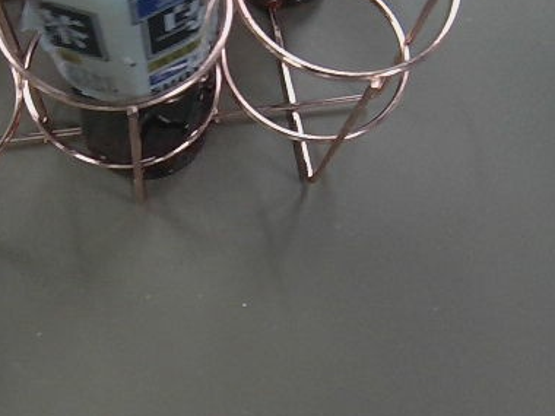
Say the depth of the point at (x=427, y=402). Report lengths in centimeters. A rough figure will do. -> Depth: 34 centimeters.
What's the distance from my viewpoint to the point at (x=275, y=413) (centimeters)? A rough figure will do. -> Looks like 32 centimeters.
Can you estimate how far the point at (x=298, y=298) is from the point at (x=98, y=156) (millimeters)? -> 121 millimeters or so.
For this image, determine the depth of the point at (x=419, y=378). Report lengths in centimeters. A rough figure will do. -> The depth is 34 centimeters.
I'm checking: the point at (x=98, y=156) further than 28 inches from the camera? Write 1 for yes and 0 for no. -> 0
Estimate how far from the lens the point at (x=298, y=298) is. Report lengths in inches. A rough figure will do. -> I'd say 13 inches.
